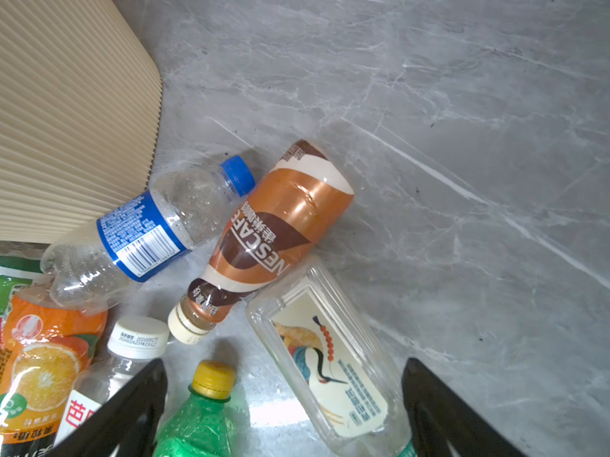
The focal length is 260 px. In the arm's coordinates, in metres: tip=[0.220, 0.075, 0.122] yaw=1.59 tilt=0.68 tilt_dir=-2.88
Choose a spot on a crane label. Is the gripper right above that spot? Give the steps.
Crane label: at (328, 356)
Going straight down, the gripper lands at: (296, 340)
Offset right in the picture ≈ 0.017 m
Offset up in the picture ≈ -0.007 m
Picture right, in the arm's axes = (cos(yaw), sin(yaw)) = (cos(1.59), sin(1.59)) = (-0.019, 1.000)
Picture up, in the arm's axes = (-sin(yaw), cos(yaw)) = (-1.000, -0.019)
Move = offset right · picture right + offset up · picture up = 0.017 · (-0.019, 1.000) + (-0.007) · (-1.000, -0.019) = (0.007, 0.017) m
Target = tip + move = (0.220, 0.075) + (0.007, 0.017) = (0.227, 0.092) m
Length of the move = √(0.007² + 0.017²) = 0.018 m
Lined up (within 0.02 m)? 0.018 < 0.02, so yes
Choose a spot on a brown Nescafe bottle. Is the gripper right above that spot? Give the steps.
Brown Nescafe bottle: at (264, 233)
Going straight down, the gripper lands at: (296, 340)
Offset right in the picture ≈ -0.021 m
Offset up in the picture ≈ 0.058 m
Picture right, in the arm's axes = (cos(yaw), sin(yaw)) = (cos(1.59), sin(1.59)) = (-0.019, 1.000)
Picture up, in the arm's axes = (-sin(yaw), cos(yaw)) = (-1.000, -0.019)
Move = offset right · picture right + offset up · picture up = -0.021 · (-0.019, 1.000) + 0.058 · (-1.000, -0.019) = (-0.058, -0.022) m
Target = tip + move = (0.220, 0.075) + (-0.058, -0.022) = (0.162, 0.053) m
Length of the move = √((-0.058)² + (-0.022)²) = 0.062 m
Lined up (within 0.02 m)? 0.062 ≥ 0.02, so no
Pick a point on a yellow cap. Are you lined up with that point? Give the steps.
Yellow cap: at (214, 379)
Going straight down, the gripper lands at: (296, 340)
Offset right in the picture ≈ -0.064 m
Offset up in the picture ≈ -0.034 m
Picture right, in the arm's axes = (cos(yaw), sin(yaw)) = (cos(1.59), sin(1.59)) = (-0.019, 1.000)
Picture up, in the arm's axes = (-sin(yaw), cos(yaw)) = (-1.000, -0.019)
Move = offset right · picture right + offset up · picture up = -0.064 · (-0.019, 1.000) + (-0.034) · (-1.000, -0.019) = (0.035, -0.063) m
Target = tip + move = (0.220, 0.075) + (0.035, -0.063) = (0.255, 0.012) m
Length of the move = √(0.035² + (-0.063)²) = 0.072 m
Lined up (within 0.02 m)? 0.072 ≥ 0.02, so no
